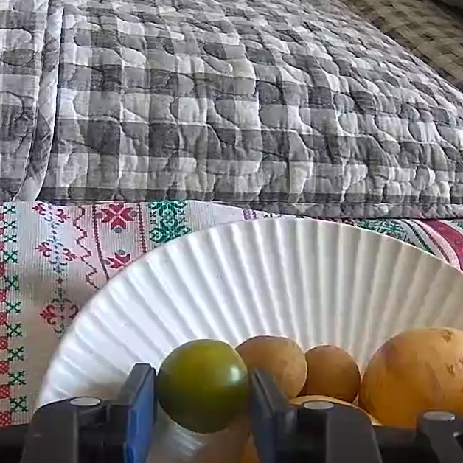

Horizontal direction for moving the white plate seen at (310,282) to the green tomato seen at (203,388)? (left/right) left
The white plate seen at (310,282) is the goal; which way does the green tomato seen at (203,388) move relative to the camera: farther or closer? farther
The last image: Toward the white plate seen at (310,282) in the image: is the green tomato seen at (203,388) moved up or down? up
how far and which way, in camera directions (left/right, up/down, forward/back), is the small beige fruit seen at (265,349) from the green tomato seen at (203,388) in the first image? right by 2.0cm / up by 0.4cm / forward by 3.5cm
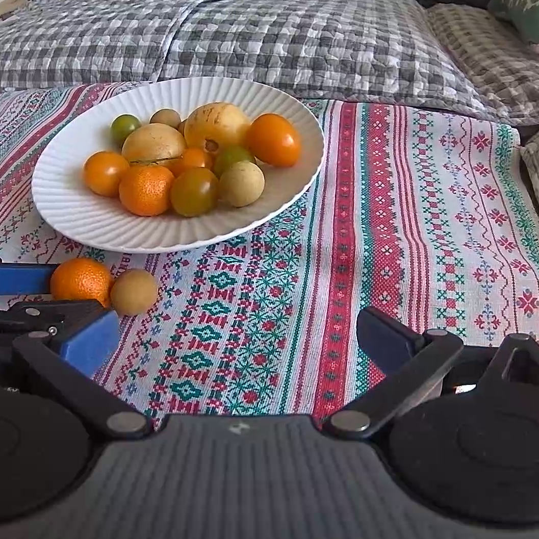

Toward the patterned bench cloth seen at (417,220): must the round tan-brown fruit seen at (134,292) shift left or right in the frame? right
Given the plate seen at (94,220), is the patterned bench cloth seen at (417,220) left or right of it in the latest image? right
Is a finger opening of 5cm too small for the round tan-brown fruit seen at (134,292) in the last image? no
